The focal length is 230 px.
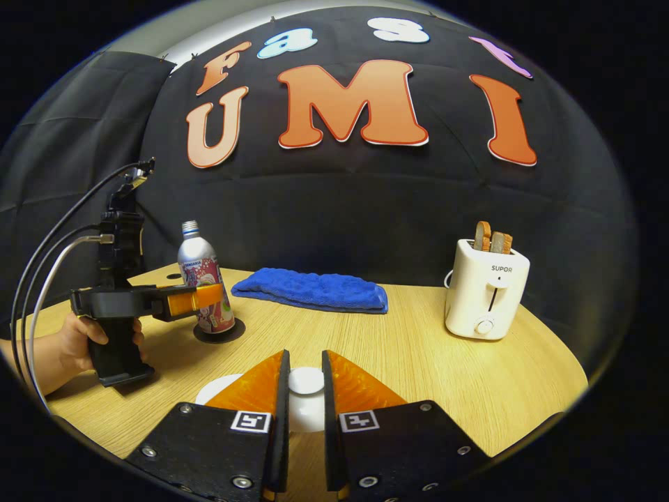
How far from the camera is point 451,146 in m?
0.375

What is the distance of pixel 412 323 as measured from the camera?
0.373 metres

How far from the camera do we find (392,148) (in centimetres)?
41.9

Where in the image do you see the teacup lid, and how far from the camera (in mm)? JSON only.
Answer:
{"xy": [306, 379], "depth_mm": 111}

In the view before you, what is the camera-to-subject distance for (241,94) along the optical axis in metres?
0.454

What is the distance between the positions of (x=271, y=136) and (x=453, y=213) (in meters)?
0.475

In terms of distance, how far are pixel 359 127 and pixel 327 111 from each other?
0.295 feet

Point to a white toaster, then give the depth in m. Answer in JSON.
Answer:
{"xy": [485, 296], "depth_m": 0.270}

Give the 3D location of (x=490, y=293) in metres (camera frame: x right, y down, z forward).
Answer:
(0.234, 0.066, 0.265)

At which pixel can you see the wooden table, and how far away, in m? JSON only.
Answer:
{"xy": [413, 362], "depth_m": 0.261}

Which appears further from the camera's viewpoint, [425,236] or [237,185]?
[237,185]

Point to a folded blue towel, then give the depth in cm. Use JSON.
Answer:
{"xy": [311, 288], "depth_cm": 46.5}

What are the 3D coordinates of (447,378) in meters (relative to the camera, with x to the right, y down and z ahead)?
(0.155, 0.183, 0.216)

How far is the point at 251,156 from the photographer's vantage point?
1.644 ft

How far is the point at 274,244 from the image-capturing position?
56.2cm

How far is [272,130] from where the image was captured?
47.0cm

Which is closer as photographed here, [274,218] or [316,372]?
[316,372]

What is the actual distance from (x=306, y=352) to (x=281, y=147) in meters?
0.500

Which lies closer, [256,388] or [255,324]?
[256,388]

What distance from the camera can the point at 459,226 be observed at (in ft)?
1.439

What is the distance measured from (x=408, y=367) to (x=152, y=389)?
1.097 feet
